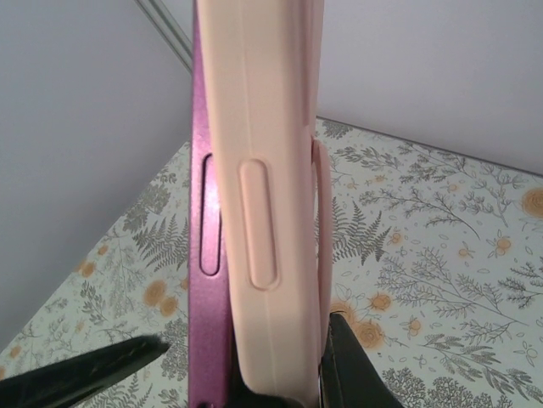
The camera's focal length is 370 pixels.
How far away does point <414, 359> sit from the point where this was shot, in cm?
about 35.4 cm
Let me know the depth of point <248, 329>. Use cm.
about 5.4 cm
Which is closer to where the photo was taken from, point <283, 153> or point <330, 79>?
point <283, 153>
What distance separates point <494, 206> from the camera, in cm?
about 39.7 cm
